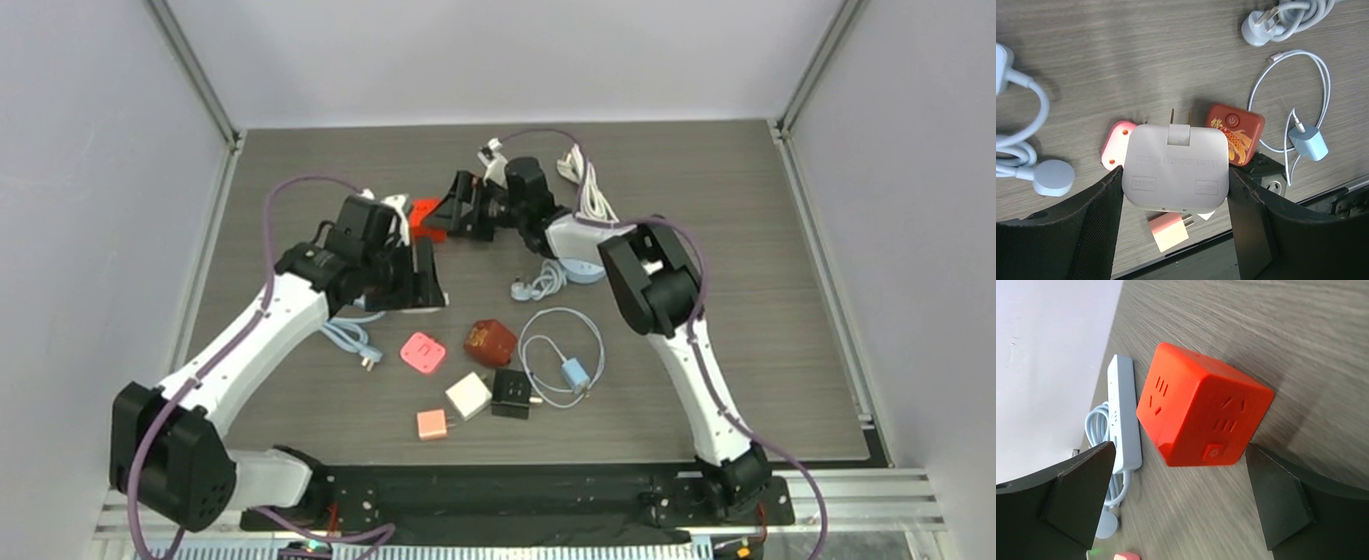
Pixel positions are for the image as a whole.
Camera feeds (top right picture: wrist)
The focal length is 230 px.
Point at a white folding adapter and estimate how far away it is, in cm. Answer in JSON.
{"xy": [1176, 169], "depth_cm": 13.6}
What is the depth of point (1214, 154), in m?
0.142
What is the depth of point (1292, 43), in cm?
30.2
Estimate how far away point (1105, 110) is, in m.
0.246
